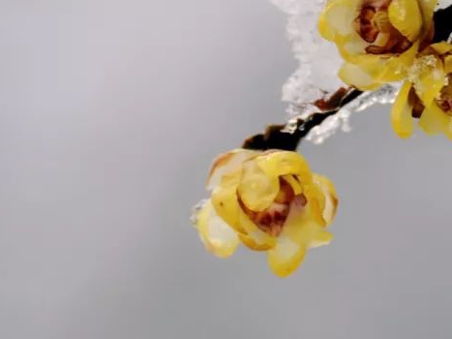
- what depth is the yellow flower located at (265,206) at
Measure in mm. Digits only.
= 177
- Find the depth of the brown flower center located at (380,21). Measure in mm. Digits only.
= 165
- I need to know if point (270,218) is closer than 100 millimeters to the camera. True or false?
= False
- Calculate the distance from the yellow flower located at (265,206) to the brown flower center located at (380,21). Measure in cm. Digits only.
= 4
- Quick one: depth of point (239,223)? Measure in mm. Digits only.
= 178
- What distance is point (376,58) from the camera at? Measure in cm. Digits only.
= 17
